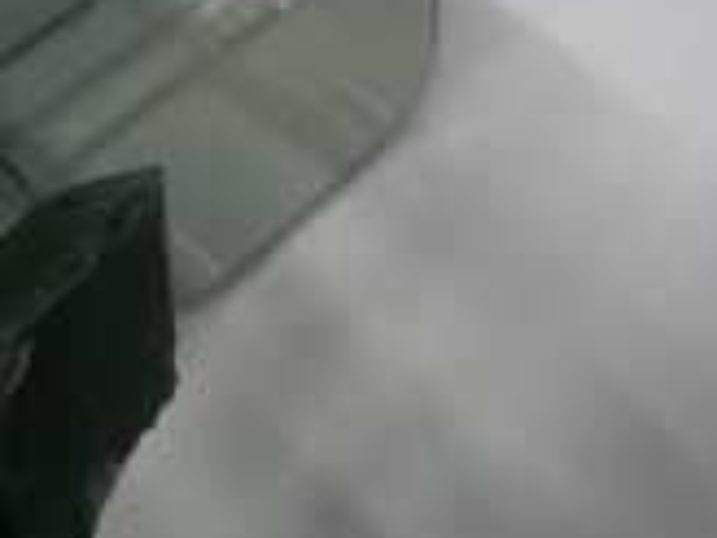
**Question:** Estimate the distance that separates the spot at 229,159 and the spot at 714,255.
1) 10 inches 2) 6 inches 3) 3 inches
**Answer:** 3)

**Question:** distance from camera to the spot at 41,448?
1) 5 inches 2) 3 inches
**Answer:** 2)

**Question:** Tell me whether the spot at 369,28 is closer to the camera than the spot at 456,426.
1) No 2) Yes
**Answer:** 1)

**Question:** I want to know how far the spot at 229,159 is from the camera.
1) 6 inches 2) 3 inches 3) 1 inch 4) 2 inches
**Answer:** 1)

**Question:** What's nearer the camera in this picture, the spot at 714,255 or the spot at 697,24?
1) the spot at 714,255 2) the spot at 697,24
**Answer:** 1)

